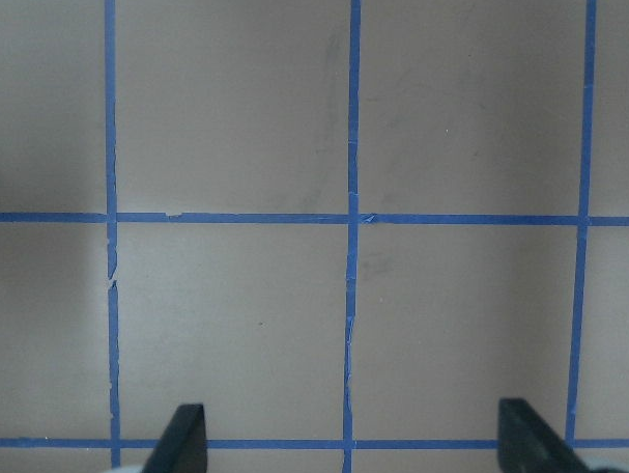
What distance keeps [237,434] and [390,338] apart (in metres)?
0.19

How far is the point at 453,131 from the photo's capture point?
0.48 meters

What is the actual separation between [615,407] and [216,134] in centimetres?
50.2

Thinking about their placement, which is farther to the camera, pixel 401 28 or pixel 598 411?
pixel 598 411

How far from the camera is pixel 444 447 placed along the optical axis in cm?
50.6

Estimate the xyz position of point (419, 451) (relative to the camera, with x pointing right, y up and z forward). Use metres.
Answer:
(0.110, -0.227, 0.507)

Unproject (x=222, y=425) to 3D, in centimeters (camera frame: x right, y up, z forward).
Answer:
(-9.6, -19.8, 50.1)

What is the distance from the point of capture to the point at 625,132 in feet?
1.58

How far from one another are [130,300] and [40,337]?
0.329 feet

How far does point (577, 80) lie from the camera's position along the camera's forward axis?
0.48 meters

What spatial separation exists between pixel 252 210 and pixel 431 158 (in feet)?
0.61

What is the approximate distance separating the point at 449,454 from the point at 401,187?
0.29m

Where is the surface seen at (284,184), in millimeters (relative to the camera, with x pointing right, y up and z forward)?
(-30, 52, 482)

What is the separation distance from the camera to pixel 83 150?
477 mm

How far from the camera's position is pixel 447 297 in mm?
494

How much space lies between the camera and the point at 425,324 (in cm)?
49.6

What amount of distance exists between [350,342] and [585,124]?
0.32 metres

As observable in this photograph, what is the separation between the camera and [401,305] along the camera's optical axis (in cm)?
49.4

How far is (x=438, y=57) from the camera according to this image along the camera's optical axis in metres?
0.47
